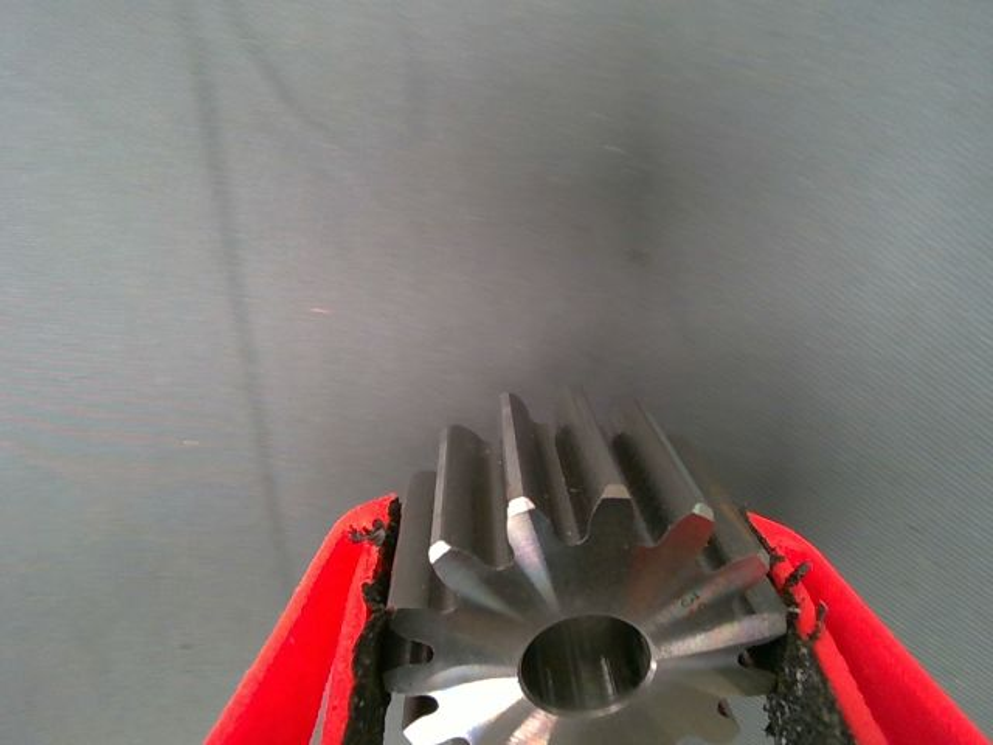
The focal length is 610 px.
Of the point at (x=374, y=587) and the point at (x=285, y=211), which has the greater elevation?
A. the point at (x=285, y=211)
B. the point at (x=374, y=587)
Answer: B
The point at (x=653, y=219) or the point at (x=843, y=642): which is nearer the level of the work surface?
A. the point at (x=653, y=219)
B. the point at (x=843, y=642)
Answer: A
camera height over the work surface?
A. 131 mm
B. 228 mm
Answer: A
